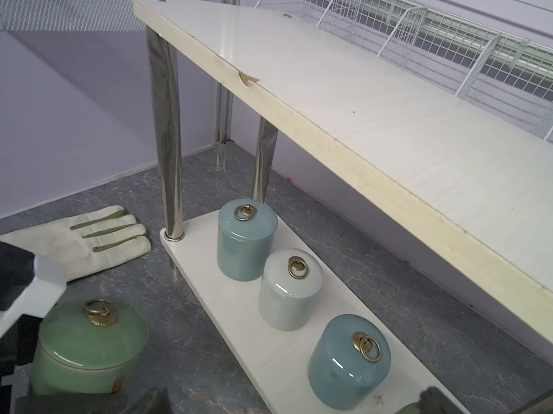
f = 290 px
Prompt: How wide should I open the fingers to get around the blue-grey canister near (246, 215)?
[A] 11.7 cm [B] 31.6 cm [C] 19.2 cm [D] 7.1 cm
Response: [D]

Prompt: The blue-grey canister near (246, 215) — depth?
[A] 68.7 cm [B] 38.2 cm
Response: [B]

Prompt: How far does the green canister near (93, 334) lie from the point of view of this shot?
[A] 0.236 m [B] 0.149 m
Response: [A]

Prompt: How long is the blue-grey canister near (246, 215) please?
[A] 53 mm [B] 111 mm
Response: [B]

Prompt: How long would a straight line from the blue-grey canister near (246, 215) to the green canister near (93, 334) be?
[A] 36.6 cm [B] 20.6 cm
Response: [B]

